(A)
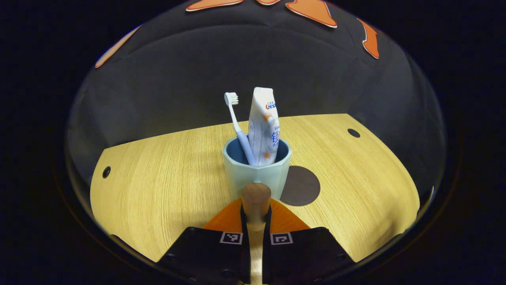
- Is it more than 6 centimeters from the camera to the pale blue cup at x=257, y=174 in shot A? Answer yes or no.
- Yes.
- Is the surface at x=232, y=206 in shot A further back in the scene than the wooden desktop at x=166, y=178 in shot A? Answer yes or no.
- No.
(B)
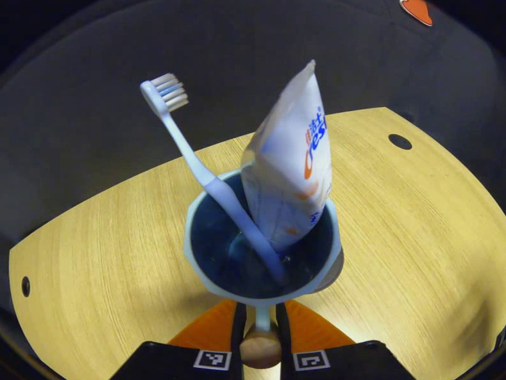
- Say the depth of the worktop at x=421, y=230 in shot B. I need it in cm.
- 20.1 centimeters.
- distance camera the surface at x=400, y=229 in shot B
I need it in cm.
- 20.7 centimeters.
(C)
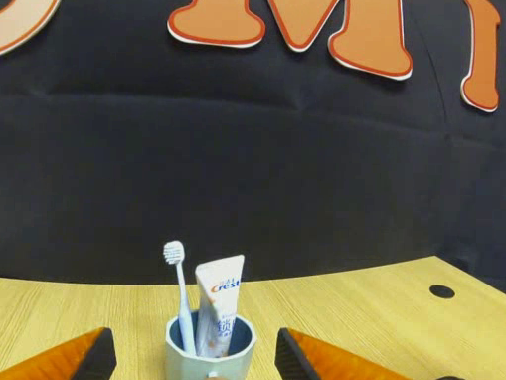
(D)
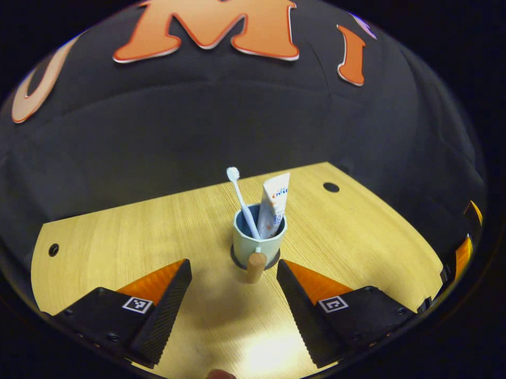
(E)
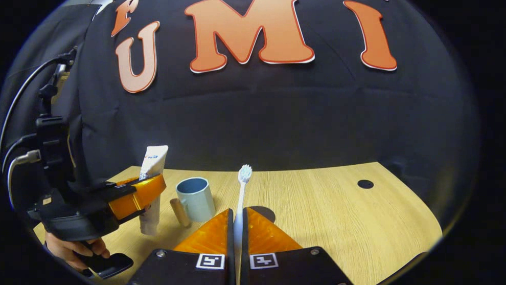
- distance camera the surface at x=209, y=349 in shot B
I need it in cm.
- 6.0 centimeters.
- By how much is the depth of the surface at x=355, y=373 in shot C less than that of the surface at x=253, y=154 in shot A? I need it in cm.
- 3.8 centimeters.
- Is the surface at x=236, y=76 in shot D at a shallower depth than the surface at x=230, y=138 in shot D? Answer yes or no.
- Yes.
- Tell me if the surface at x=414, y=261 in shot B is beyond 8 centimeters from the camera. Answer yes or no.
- Yes.
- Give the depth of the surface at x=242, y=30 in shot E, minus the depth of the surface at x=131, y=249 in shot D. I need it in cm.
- 14.0 centimeters.
